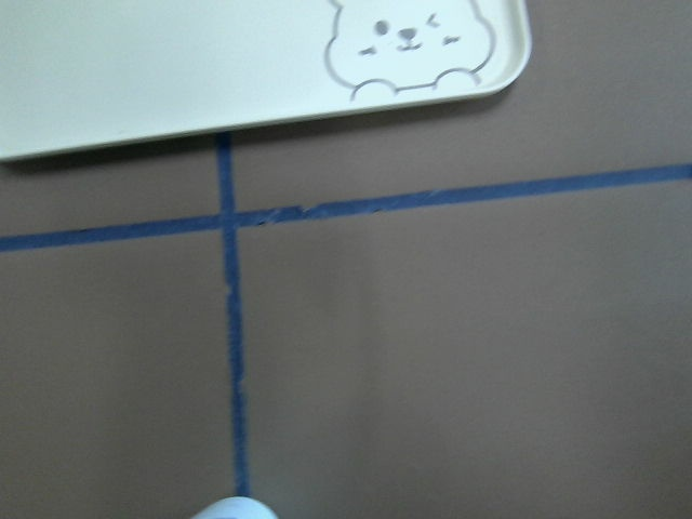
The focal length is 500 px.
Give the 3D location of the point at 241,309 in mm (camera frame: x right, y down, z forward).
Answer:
(-68, 33, 319)

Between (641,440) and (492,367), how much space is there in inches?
3.96

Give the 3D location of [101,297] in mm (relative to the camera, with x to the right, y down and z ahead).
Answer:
(-159, 26, 322)

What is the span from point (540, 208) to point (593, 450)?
0.503 feet

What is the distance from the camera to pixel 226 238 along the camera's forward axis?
0.325m

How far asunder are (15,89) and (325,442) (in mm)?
313

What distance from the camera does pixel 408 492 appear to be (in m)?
0.305

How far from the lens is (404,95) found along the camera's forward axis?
33.0 centimetres

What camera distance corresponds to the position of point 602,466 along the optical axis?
0.305m

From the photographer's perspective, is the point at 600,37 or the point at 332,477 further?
the point at 600,37

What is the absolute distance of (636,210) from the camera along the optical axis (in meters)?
0.322

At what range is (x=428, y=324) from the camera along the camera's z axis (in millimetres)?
316

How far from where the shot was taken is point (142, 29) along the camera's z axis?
34.0cm

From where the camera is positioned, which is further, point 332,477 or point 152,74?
point 152,74

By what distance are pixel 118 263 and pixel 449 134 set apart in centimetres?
23.2

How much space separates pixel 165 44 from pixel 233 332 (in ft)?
0.654

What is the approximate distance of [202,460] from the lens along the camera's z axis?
1.016ft

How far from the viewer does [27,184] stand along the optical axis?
332 mm

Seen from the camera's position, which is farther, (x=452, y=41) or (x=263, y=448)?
(x=452, y=41)

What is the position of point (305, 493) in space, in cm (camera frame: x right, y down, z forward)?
(-2.6, 14.4, 30.6)

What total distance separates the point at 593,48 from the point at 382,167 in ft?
0.537
